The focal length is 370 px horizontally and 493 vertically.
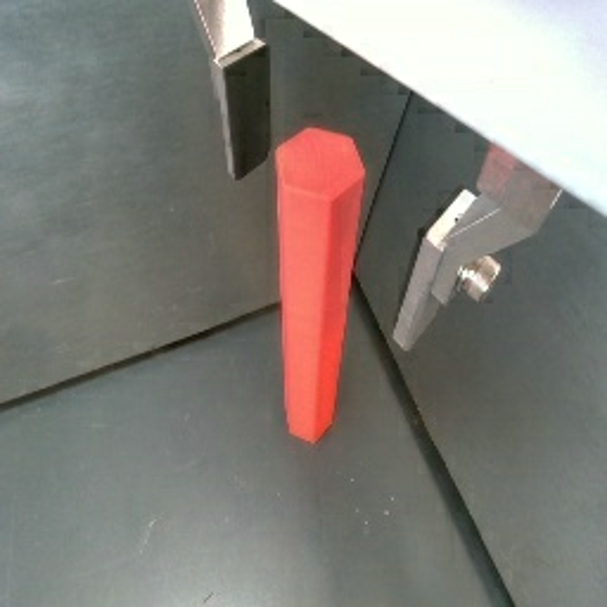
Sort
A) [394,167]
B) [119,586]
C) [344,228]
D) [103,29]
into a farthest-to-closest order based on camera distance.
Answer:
1. [394,167]
2. [103,29]
3. [119,586]
4. [344,228]

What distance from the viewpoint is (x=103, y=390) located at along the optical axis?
0.257 m

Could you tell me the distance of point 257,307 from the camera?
28.2 centimetres

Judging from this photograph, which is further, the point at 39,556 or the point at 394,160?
the point at 394,160

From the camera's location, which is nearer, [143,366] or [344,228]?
[344,228]

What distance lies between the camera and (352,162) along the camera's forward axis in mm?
132

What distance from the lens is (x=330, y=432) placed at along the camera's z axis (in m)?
0.244

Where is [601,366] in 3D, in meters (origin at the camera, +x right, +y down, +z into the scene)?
(0.152, 0.023, 0.184)

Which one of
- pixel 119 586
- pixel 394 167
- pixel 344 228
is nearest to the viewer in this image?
pixel 344 228

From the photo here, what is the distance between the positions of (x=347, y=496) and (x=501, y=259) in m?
0.143

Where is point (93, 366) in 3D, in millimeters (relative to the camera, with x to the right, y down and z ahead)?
(-140, 31, 256)

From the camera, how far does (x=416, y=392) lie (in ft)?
0.798

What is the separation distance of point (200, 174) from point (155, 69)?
5.7 centimetres

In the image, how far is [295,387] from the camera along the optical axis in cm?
20.6

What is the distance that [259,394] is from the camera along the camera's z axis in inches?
10.12

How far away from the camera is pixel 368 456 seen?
23.7 cm

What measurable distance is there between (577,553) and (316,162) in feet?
0.608

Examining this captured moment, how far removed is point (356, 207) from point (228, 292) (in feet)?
0.513

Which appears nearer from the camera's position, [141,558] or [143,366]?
[141,558]

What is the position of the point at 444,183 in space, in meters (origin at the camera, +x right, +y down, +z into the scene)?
(0.103, -0.064, 0.258)

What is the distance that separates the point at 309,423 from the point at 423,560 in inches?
3.38

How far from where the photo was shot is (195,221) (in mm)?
262

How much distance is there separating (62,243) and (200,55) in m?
0.131
